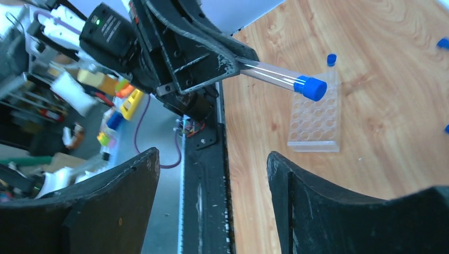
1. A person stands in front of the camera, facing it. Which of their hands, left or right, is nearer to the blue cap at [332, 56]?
left
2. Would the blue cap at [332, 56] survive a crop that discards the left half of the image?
yes
